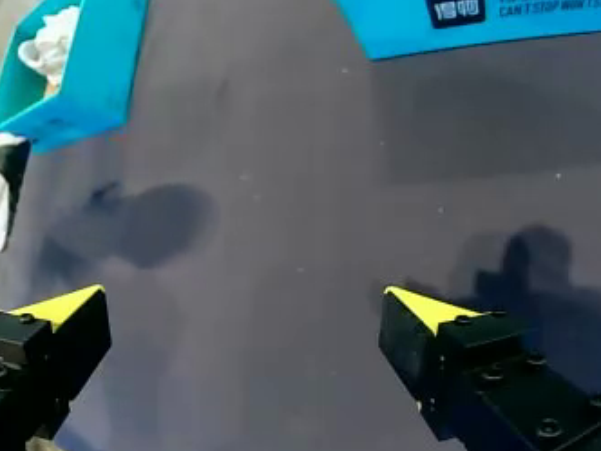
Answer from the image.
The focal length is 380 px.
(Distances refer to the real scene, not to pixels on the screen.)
Measure the spot at pixel column 216, row 229 to the spot at pixel column 283, row 66, straight line.

22.0 centimetres

If you stretched a string from the spot at pixel column 194, row 31 straight to the spot at pixel column 201, row 185, how long would it be?

25.8 centimetres

Depth reading at the spot at pixel column 283, row 66?

44.5 centimetres

does the camera sit more than 30 centimetres from the spot at pixel column 201, row 185
(yes/no)

yes

distance camera the spot at pixel column 250, row 15

47.8 centimetres

How far does the spot at pixel column 471, row 57 lie from the point of view of this shot?

34.6 centimetres

Between the spot at pixel column 190, row 163 and the spot at pixel column 471, row 57, what's the distance?

37.4 centimetres

